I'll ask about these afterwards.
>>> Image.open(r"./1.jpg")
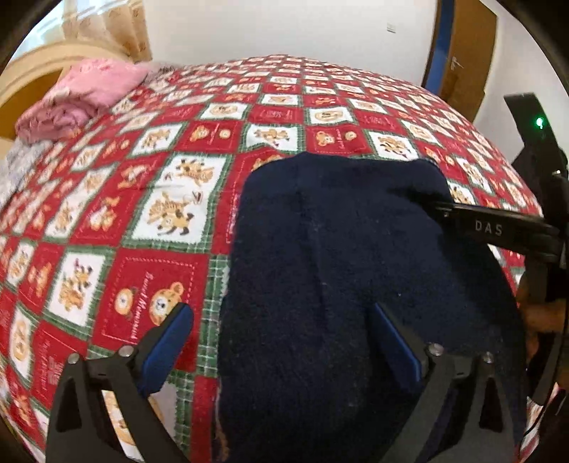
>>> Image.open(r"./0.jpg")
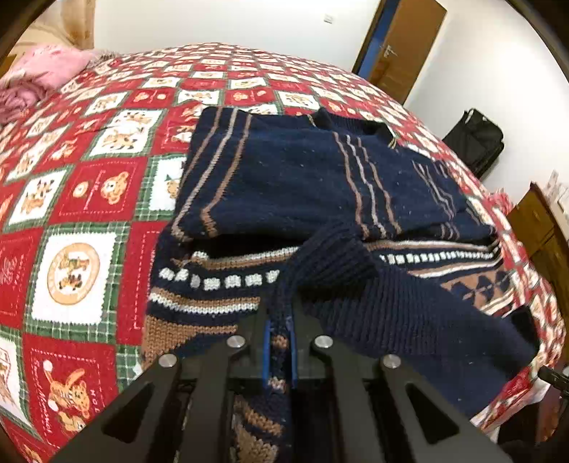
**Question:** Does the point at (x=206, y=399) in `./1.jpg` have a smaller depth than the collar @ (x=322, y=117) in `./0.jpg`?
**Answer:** Yes

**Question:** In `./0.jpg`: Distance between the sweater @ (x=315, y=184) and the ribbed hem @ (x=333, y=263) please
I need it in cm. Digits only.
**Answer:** 7.2

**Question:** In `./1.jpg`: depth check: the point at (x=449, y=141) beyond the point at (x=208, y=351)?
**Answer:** Yes

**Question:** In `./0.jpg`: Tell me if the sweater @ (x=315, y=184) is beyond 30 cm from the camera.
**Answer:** No

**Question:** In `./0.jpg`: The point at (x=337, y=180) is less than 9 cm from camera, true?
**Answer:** No

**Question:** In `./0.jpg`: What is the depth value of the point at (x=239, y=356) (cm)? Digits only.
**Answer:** 6.9

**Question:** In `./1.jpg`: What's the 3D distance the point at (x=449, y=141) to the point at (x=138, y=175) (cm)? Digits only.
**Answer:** 60.8

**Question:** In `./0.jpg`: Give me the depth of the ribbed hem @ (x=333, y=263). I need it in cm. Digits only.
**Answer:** 13.0

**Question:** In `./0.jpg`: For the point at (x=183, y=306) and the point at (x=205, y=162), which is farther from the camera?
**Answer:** point at (x=205, y=162)

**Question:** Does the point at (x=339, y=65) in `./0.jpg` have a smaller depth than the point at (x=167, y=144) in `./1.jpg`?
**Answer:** No

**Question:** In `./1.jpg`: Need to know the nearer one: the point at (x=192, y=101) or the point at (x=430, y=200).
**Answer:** point at (x=430, y=200)

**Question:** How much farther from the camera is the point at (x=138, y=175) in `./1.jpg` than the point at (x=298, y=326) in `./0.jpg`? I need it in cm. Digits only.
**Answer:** 15.2

